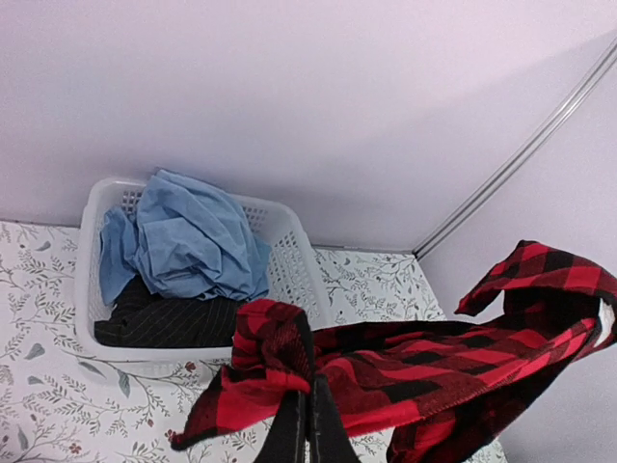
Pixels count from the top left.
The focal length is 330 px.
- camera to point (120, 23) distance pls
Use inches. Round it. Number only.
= 10
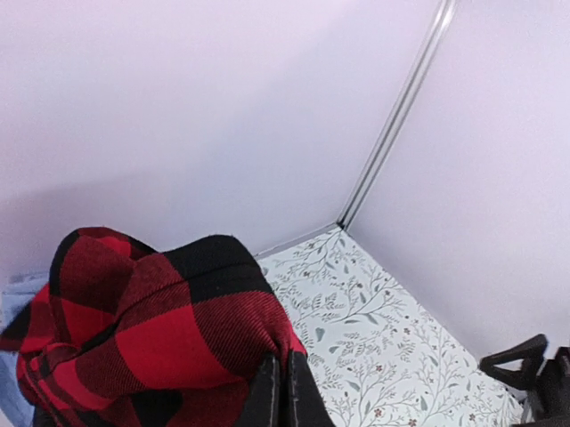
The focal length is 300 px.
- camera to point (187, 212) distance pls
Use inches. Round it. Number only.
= 17
